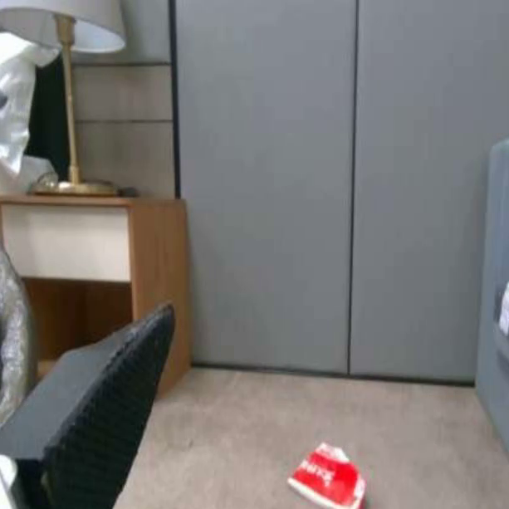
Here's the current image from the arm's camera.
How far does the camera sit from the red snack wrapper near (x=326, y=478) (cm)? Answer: 80.1 cm
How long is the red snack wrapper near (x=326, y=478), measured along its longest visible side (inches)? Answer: 5.8 in
